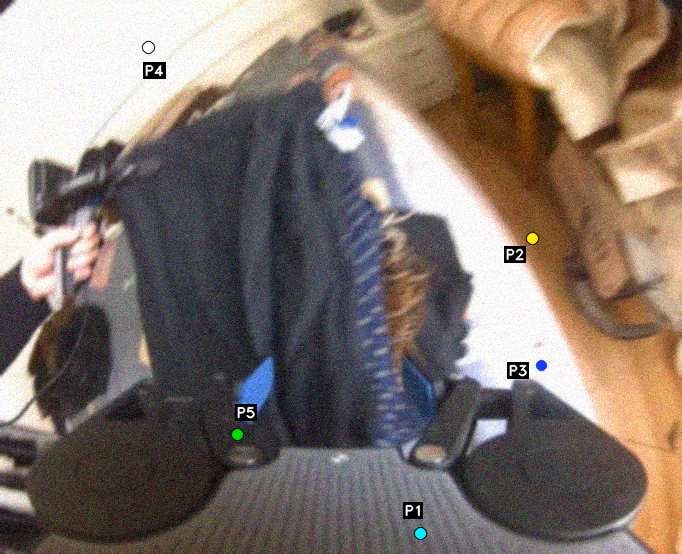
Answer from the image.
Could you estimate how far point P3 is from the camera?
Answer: 0.15 m.
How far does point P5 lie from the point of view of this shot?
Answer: 0.06 m.
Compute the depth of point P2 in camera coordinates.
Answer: 0.80 m.
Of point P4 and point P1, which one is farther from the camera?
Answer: Point P4.
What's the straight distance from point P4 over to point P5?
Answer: 1.03 m.
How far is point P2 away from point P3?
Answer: 0.81 m.
